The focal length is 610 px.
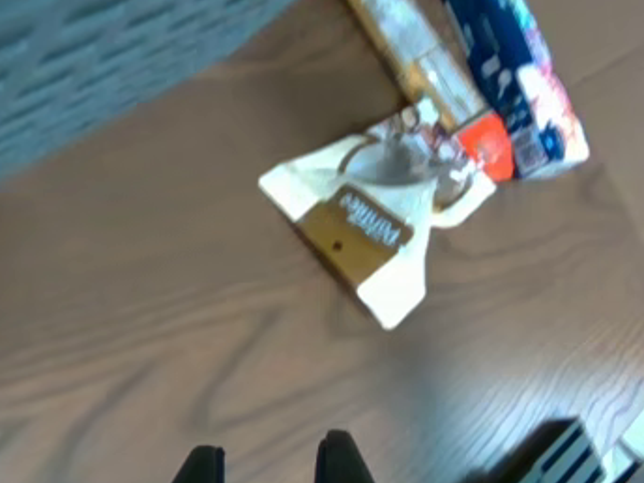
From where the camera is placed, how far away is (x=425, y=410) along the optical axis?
0.50 meters

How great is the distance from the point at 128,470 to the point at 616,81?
77.8cm

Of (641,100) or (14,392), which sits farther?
(641,100)

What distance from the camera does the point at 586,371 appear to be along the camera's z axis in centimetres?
67.8

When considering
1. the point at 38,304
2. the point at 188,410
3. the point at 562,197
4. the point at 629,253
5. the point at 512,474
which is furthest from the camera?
the point at 629,253

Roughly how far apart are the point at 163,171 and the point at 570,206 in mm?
545

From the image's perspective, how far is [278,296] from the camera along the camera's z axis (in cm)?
44.0

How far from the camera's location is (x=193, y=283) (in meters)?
0.40

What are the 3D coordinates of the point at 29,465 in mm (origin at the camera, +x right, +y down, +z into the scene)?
(-152, 117, 294)

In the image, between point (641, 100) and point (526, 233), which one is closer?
point (526, 233)

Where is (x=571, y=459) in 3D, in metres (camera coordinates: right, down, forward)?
(0.218, 0.195, 0.570)

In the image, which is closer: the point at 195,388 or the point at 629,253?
the point at 195,388

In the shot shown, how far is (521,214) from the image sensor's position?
702 millimetres

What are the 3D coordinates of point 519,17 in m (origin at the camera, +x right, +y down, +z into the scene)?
(0.214, -0.247, 0.718)

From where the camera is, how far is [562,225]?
0.75 m

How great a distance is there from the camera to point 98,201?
0.37m

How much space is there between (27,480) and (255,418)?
0.15 m

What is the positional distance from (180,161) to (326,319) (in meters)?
0.16

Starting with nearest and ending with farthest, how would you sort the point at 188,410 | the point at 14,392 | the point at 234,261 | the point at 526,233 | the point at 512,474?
the point at 14,392 < the point at 188,410 < the point at 234,261 < the point at 512,474 < the point at 526,233

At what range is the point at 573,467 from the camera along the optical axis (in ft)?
1.86

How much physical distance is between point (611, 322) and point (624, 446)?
0.470 ft

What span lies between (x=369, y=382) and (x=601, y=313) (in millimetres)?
389

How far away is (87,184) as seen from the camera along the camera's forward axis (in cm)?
36.9
